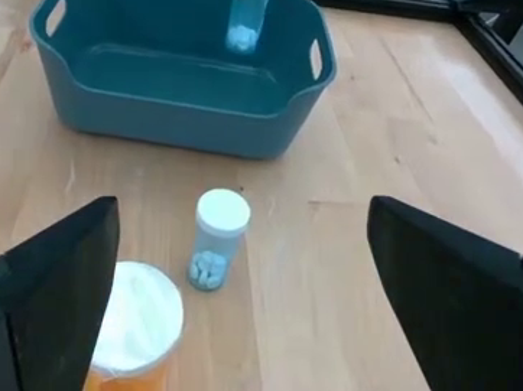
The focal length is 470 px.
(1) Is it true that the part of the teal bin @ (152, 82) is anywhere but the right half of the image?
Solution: Yes
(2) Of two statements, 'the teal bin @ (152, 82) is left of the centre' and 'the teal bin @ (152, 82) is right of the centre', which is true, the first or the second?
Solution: The first
